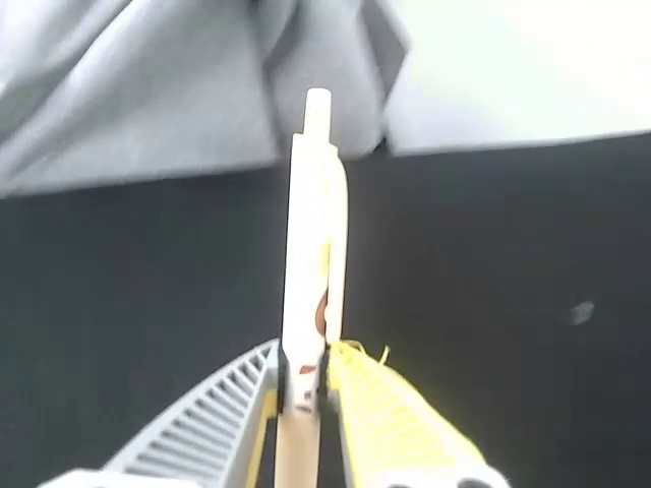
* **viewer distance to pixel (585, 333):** 35.1 cm
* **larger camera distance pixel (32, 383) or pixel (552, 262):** pixel (552, 262)
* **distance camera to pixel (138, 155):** 36.9 cm
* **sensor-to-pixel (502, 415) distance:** 31.3 cm
